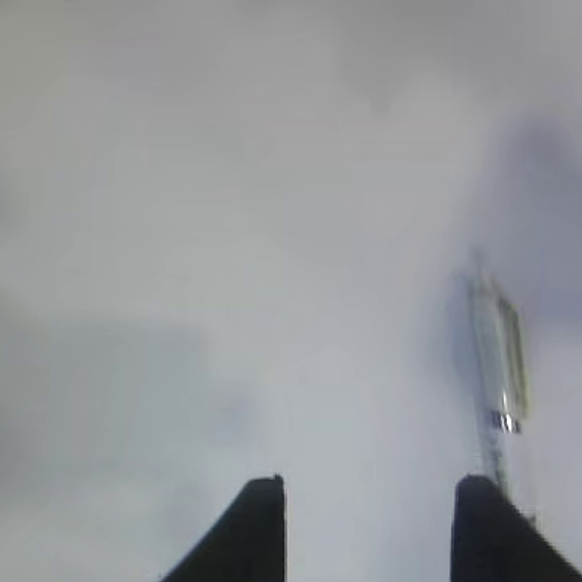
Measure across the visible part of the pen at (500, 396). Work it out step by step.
Real size ~ 1.6 cm
Edges: (482, 398), (527, 394)
Size in the image = sqrt((527 - 482)**2 + (398 - 394)**2) = 45 px
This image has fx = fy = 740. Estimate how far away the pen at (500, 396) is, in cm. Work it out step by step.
Depth = focal length * real size / size in the image = 740 * 1.6 / 45 = 26.3 cm
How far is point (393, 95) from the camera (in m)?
0.264
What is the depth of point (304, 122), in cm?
26.5
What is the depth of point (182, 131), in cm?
26.6
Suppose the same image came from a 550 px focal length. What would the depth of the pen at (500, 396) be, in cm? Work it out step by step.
Depth = focal length * real size / size in the image = 550 * 1.6 / 45 = 19.6 cm
